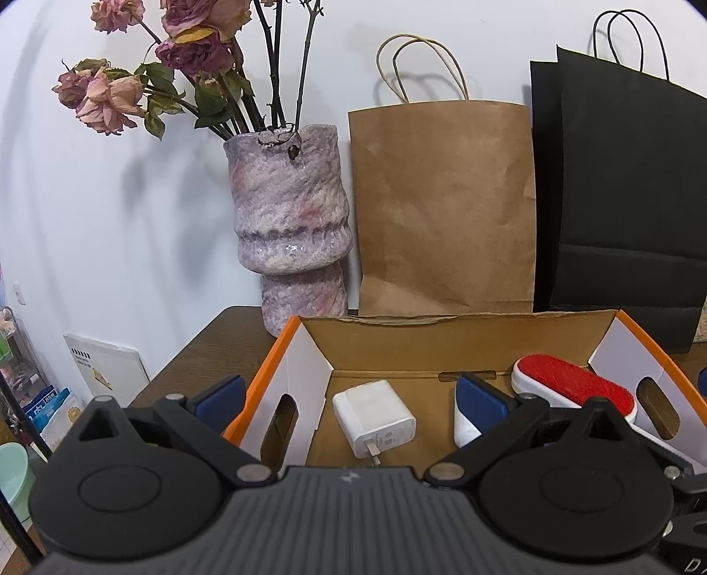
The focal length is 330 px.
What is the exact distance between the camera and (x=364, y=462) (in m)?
0.225

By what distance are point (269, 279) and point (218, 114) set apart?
7.52 inches

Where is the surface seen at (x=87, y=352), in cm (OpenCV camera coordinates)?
(-78.0, 16.9, 73.2)

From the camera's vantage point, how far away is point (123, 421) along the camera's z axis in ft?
0.221

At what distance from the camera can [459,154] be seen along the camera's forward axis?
0.305 metres

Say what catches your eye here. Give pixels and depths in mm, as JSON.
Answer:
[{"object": "dried flowers", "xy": [177, 67], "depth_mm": 195}, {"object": "white wall", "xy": [111, 221], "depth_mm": 522}, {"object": "glazed vase", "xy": [290, 248], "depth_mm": 321}, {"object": "cardboard box", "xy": [460, 330], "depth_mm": 288}, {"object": "white charger", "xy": [374, 418], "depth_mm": 231}]

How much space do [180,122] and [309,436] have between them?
478mm

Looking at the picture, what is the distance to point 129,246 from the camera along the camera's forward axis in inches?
21.11

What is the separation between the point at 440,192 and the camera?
324mm

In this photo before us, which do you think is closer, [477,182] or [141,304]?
[477,182]

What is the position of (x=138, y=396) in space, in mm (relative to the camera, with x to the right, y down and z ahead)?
(-237, 113, 300)

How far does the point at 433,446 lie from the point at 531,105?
387mm

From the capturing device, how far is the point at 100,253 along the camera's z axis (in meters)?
0.564

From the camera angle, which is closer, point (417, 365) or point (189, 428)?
point (189, 428)

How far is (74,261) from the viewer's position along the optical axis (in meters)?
0.601

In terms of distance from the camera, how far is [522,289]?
0.328 m

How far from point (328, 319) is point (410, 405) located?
0.107 meters

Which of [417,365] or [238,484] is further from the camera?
[417,365]
